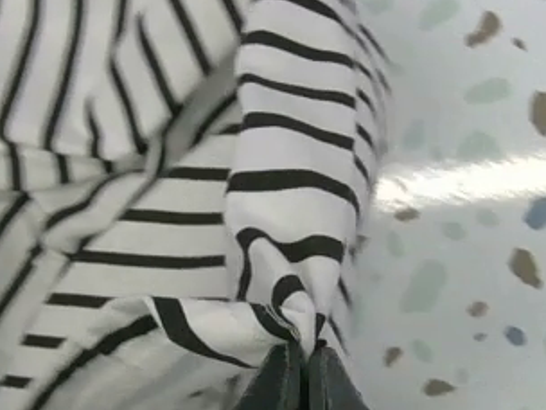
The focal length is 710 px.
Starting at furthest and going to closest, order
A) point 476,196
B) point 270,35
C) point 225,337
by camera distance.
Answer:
1. point 476,196
2. point 270,35
3. point 225,337

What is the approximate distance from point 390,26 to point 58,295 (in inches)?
7.60

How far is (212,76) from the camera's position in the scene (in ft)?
1.019

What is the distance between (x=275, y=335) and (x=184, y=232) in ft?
0.488

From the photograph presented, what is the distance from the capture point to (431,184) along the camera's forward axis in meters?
0.322

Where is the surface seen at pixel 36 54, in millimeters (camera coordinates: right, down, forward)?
(-99, -62, 309)

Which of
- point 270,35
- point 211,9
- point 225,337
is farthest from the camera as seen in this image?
point 211,9

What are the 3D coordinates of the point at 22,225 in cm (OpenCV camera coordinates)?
(-11.0, 1.0, 31.7)

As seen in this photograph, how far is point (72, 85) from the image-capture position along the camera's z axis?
0.310m

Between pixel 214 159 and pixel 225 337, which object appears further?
pixel 214 159

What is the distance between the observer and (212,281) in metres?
0.300

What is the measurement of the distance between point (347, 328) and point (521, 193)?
0.328 ft

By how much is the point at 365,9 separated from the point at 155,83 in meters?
0.105

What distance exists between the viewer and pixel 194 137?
318mm

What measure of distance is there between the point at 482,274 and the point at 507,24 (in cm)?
11.5

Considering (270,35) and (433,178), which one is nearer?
(270,35)

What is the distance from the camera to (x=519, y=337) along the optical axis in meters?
0.308

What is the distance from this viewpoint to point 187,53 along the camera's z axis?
302 millimetres

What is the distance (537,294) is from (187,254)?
15.7cm

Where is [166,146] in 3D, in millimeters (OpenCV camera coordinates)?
(-46, -25, 316)

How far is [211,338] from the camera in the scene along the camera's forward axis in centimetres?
17.4

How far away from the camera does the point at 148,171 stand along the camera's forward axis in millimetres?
315
